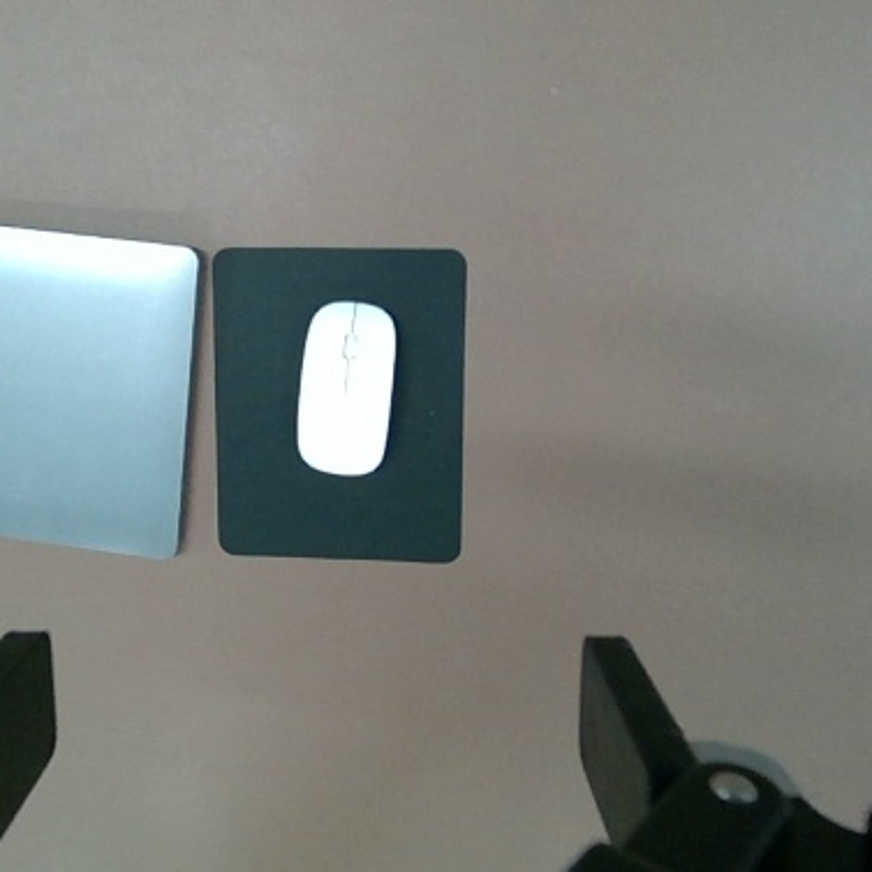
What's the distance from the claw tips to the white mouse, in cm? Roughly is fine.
40 centimeters
